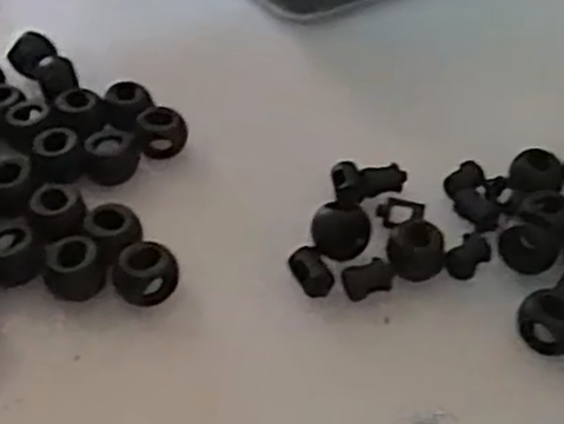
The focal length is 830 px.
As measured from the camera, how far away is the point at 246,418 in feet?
0.701

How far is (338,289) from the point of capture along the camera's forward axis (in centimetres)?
24.1

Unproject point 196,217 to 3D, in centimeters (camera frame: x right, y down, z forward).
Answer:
(-2.7, 0.2, 26.2)

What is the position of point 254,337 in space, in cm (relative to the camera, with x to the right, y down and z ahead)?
(-0.7, 3.4, 23.3)

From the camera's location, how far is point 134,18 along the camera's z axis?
347 millimetres

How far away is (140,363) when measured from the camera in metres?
0.226

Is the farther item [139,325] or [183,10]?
[183,10]

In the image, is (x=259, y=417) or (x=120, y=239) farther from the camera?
(x=120, y=239)

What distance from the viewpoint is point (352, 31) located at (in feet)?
1.160

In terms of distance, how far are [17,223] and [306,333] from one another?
8.9 cm

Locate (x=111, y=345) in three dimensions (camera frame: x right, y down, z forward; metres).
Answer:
(-0.046, 0.036, 0.229)

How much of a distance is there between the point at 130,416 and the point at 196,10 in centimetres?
19.1

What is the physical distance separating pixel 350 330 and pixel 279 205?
53mm

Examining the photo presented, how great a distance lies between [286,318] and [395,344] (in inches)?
1.23

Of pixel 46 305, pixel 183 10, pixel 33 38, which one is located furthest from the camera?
pixel 183 10

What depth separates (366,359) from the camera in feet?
0.741

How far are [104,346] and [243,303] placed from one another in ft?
0.131

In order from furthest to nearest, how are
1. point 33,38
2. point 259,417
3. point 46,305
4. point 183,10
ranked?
1. point 183,10
2. point 33,38
3. point 46,305
4. point 259,417

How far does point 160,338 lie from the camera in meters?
0.232

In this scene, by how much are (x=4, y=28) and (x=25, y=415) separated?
0.620 ft

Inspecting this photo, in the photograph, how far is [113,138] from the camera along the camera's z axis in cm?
27.1

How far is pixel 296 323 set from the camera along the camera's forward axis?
9.31 inches

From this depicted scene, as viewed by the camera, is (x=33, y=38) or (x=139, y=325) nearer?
(x=139, y=325)
